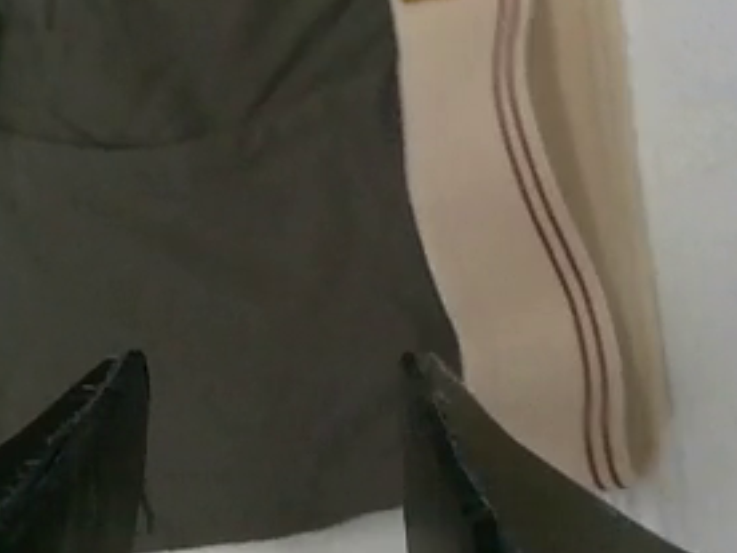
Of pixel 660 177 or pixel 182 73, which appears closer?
pixel 660 177

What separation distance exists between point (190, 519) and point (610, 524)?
194mm

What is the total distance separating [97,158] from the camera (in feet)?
0.886

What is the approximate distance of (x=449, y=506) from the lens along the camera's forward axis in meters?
0.098

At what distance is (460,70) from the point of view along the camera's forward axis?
0.771 ft

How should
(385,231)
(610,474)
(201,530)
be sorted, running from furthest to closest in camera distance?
(201,530) > (385,231) > (610,474)

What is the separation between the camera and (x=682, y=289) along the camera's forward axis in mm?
222

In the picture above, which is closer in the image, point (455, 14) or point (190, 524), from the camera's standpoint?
point (455, 14)

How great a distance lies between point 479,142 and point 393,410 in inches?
2.57

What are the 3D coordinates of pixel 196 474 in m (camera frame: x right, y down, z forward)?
(-0.044, 0.050, 0.267)

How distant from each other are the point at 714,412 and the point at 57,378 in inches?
6.57

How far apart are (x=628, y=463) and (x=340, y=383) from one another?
70 mm

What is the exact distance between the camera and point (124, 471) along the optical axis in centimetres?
12.4

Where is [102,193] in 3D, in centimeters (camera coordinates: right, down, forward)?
(-7.0, -2.2, 27.0)

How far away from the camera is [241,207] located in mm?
257

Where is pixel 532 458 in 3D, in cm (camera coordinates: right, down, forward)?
(1.6, 1.8, 10.7)

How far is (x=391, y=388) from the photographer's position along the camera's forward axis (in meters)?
0.247

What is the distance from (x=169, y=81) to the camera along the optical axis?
0.259 metres

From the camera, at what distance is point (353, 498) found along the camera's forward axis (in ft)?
0.828

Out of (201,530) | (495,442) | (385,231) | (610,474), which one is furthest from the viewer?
(201,530)

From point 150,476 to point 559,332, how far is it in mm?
113

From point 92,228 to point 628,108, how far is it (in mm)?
140

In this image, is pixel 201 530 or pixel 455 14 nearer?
pixel 455 14
